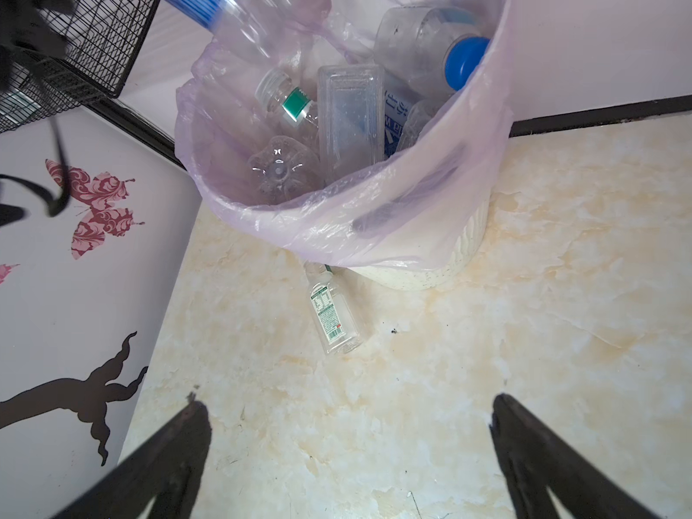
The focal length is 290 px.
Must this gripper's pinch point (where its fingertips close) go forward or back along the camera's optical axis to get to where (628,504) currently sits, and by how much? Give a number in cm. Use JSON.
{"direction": "back", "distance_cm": 4.0}

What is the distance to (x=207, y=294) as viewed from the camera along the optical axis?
62.3cm

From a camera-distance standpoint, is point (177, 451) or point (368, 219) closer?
point (177, 451)

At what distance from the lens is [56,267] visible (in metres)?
0.552

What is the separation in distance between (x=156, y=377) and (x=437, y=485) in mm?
566

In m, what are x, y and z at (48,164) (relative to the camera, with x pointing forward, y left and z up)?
(0.532, 0.544, 0.163)

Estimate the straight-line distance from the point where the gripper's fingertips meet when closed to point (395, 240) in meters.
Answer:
0.118

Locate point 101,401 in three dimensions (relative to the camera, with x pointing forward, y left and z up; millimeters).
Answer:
(630, 513, -278)

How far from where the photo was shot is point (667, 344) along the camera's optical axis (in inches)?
11.81

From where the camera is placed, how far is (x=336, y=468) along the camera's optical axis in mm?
411

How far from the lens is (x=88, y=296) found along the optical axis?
597 mm

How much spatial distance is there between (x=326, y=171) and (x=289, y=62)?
0.518ft

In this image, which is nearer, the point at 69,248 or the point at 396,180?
the point at 396,180

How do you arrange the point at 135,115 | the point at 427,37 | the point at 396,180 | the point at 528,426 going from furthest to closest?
the point at 135,115 → the point at 427,37 → the point at 396,180 → the point at 528,426

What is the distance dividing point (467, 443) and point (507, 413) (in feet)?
1.067

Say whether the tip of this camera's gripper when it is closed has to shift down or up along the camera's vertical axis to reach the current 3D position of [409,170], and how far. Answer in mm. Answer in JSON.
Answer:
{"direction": "up", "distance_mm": 92}

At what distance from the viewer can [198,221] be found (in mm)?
709

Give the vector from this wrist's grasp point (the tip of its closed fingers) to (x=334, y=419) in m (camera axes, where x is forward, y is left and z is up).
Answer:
(0.333, 0.017, -0.169)

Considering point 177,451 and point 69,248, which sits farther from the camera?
point 69,248

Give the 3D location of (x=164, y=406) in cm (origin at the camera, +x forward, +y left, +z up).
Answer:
(58.4, 35.3, -26.8)

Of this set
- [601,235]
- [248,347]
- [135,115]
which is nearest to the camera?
[601,235]

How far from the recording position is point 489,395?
35.6 centimetres

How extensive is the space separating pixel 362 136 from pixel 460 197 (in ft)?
0.326

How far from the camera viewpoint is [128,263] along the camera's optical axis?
0.654 meters

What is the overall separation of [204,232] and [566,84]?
2.368 ft

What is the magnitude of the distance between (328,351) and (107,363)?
54.1 cm

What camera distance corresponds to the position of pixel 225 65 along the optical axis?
11.09 inches
